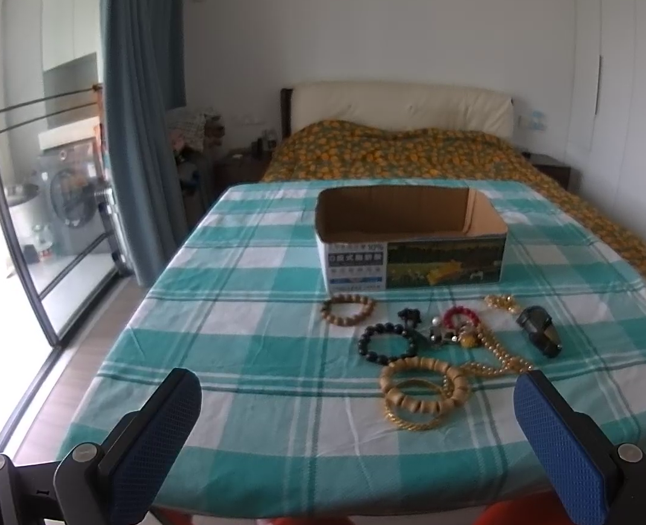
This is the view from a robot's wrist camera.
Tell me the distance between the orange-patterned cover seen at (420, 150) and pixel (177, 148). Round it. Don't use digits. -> one hundred fifty-six centimetres
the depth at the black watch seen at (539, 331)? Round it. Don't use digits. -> thirty-nine centimetres
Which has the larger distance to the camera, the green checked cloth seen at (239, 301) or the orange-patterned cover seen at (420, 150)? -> the orange-patterned cover
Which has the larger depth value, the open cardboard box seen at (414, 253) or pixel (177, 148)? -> pixel (177, 148)
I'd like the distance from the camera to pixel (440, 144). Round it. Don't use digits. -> two hundred thirty-two centimetres
